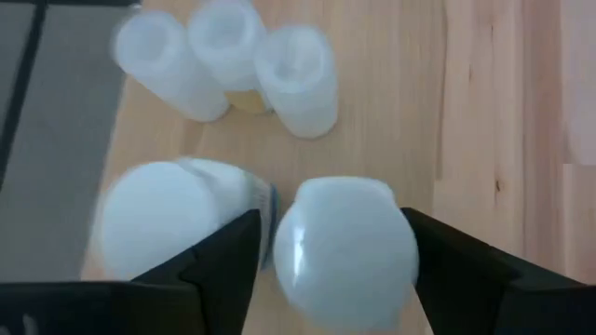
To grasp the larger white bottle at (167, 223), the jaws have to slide left.
